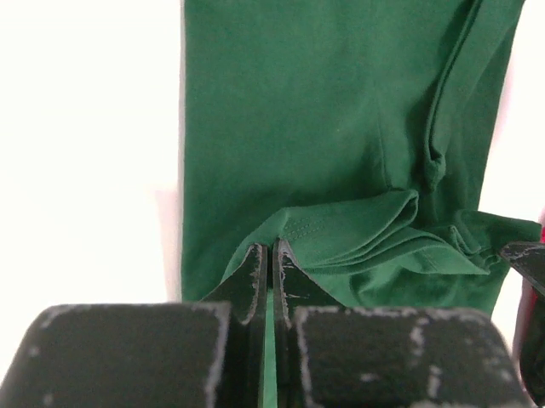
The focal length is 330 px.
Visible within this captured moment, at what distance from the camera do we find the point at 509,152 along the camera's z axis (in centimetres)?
29.1

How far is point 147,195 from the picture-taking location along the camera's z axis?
166 millimetres

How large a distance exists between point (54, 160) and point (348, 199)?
6.44 inches

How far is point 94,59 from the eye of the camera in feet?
0.478

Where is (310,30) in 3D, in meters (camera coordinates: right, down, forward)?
(0.020, -0.094, 0.178)

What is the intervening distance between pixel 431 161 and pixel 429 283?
0.300 feet

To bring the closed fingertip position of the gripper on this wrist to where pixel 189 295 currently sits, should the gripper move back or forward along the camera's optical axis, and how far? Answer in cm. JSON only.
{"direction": "forward", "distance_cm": 3.1}

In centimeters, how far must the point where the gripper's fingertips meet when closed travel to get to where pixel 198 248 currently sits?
4.8

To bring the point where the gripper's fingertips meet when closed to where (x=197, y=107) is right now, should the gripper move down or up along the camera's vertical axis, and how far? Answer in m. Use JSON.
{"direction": "up", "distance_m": 0.066}

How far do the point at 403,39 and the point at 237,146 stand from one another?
12.8 cm

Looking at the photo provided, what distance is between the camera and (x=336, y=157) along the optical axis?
20.4cm

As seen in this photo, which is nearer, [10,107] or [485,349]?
[485,349]

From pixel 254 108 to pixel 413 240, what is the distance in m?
0.123

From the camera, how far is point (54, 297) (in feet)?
0.521

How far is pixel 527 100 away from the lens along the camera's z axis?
286mm

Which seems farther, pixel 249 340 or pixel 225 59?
pixel 225 59

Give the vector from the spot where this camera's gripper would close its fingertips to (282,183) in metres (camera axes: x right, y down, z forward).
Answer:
(0.007, -0.030, 0.041)

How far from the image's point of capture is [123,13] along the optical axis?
147 mm

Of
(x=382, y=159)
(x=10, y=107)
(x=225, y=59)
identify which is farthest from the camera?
(x=382, y=159)

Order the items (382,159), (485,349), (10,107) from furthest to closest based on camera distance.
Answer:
1. (382,159)
2. (10,107)
3. (485,349)

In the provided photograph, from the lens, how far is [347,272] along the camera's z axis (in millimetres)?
189

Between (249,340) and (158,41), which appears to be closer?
(249,340)

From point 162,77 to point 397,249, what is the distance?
159 millimetres

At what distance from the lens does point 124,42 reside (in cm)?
14.9

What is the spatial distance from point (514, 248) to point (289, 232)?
18.1 cm

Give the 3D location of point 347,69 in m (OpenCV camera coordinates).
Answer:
(0.044, -0.079, 0.193)

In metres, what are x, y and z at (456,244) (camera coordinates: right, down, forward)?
(0.127, 0.028, 0.228)
